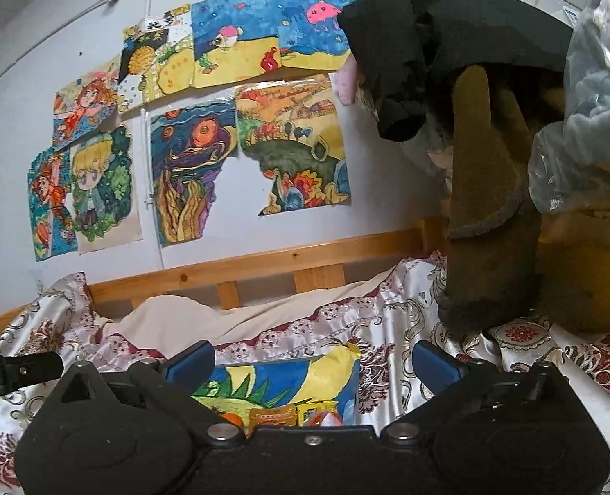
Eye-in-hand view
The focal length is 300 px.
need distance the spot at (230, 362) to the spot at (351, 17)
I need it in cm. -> Approximately 67.8 cm.
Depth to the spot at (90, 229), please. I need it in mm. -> It's about 765 mm away.
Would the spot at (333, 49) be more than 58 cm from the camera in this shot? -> Yes
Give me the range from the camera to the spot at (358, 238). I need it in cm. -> Roughly 72.0 cm.
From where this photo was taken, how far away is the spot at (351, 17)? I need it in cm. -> 42.0 cm.
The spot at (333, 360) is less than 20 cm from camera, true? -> No
